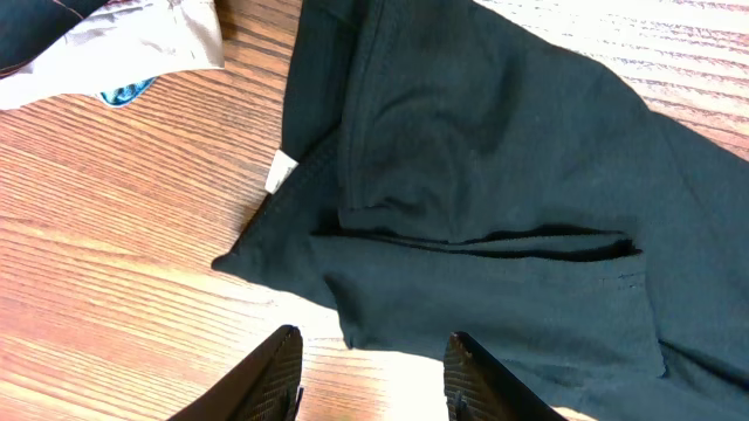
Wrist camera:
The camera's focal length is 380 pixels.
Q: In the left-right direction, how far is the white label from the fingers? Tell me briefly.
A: Roughly 49 millimetres left for the white label.
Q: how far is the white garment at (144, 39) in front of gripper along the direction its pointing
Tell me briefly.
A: Close to 93 millimetres.
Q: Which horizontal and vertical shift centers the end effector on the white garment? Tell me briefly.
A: 91 millimetres left and 68 millimetres up in the gripper frame.
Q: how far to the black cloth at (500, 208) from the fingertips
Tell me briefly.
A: Approximately 124 millimetres.
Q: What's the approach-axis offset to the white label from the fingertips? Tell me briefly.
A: Roughly 125 millimetres.
